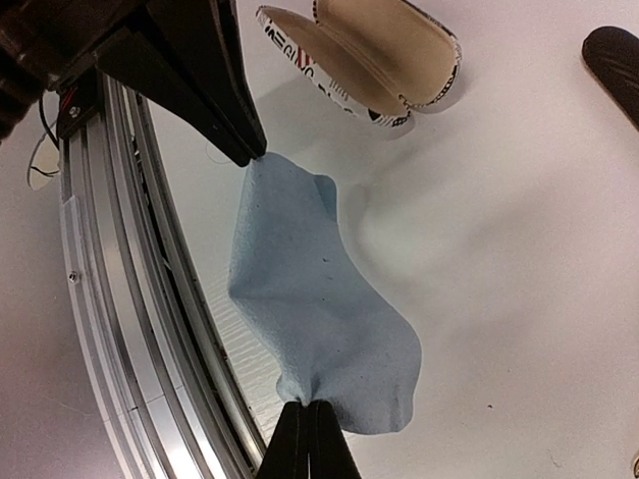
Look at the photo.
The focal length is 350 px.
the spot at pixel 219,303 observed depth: 0.224 metres
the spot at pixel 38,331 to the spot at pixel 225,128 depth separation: 0.121 metres
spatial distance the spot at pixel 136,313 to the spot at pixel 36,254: 0.170 metres
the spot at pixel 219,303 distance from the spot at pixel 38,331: 0.205 metres
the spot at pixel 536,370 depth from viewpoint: 0.164 metres
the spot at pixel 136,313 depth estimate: 0.226 metres
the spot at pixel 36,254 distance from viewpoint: 0.277 metres
